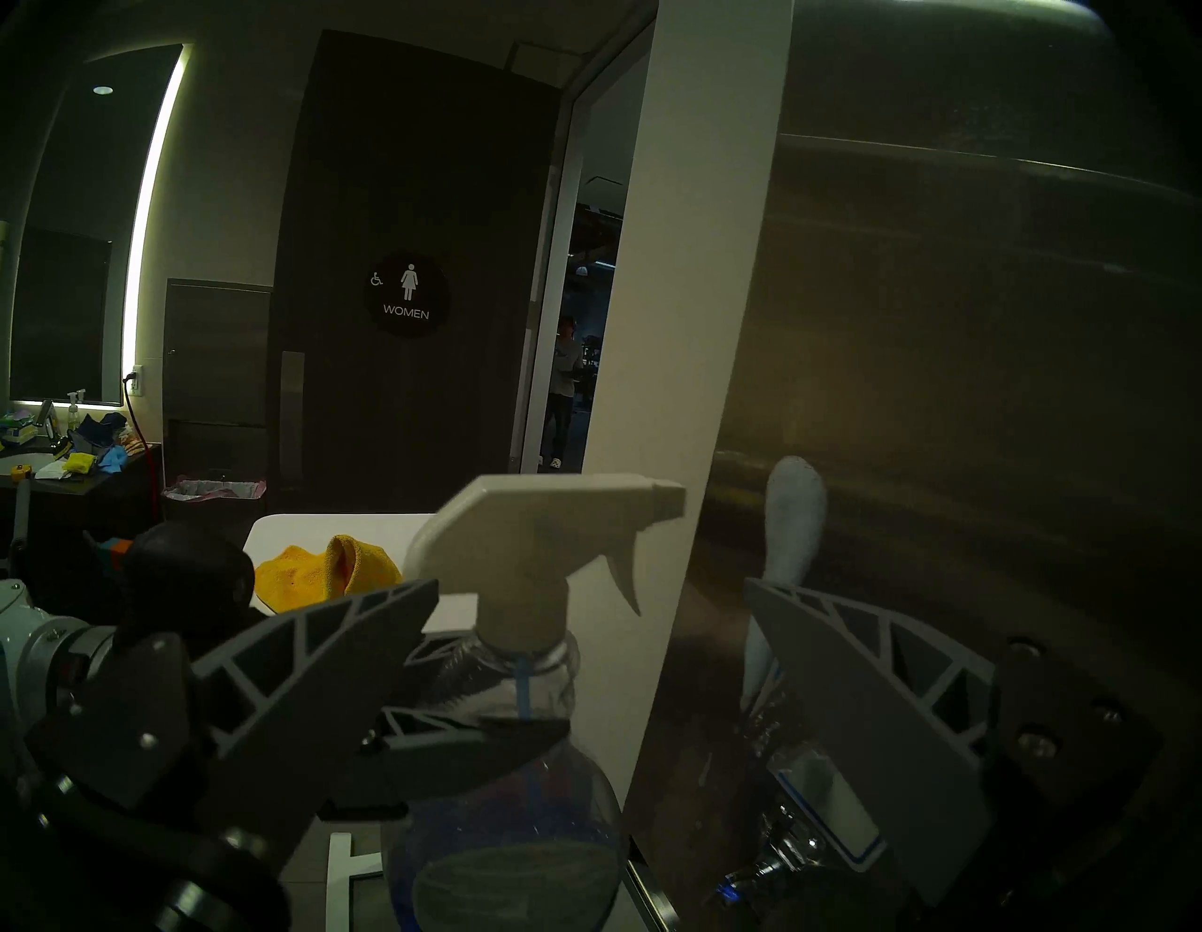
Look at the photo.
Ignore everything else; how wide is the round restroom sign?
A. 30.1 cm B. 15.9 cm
A.
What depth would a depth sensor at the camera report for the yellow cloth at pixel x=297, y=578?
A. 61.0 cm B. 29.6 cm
A.
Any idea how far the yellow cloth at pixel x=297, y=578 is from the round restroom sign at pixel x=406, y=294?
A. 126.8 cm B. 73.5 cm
A.
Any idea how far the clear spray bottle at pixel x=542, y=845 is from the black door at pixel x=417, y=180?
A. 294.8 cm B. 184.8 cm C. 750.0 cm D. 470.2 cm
B.
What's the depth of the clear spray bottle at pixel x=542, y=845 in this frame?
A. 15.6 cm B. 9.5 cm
A.
